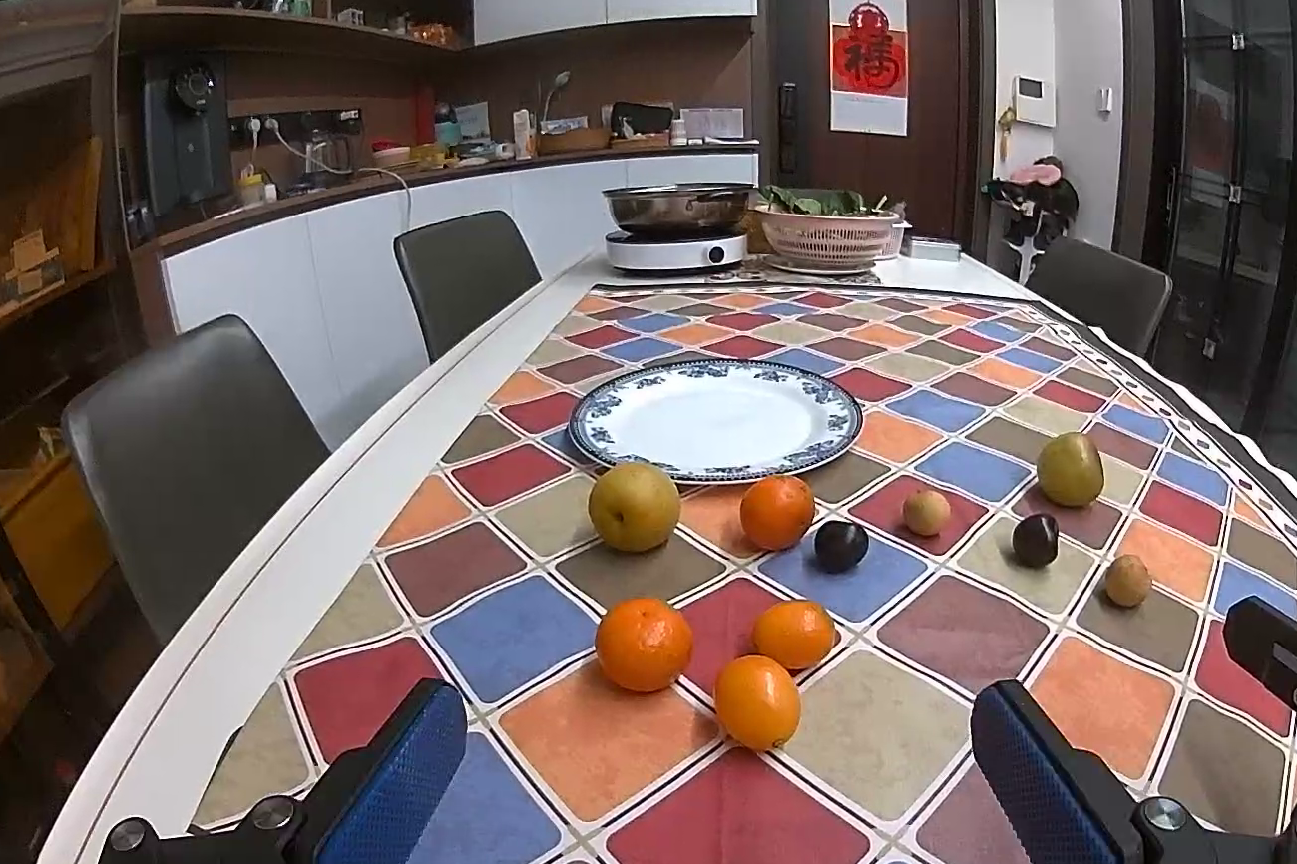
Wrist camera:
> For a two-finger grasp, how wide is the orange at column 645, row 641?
3.9 centimetres
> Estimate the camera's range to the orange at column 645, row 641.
23.6 centimetres
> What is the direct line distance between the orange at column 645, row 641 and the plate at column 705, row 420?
26.2 centimetres
